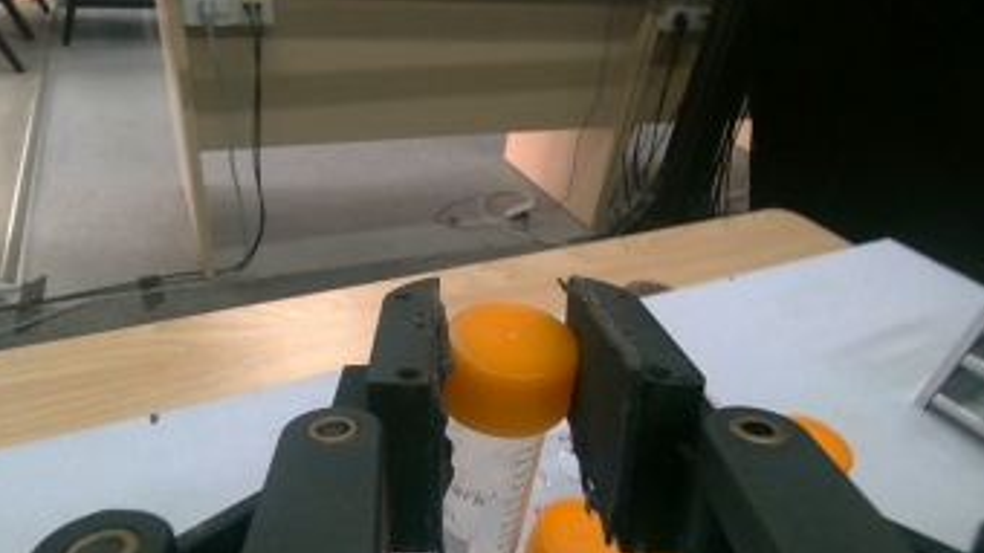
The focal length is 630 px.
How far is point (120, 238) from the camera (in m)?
1.697
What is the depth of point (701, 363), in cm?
37.8
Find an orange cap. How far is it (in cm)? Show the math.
Pixel: (510, 380)
Endpoints: (455, 365), (573, 376)
Apparent span = sqrt((573 - 455)^2 + (376 - 365)^2) = 119 px
Actual span: about 1.8 cm
Depth = focal length * actual span / apparent span = 630 * 1.8 / 119 = 9.5 cm
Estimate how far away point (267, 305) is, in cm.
41.5
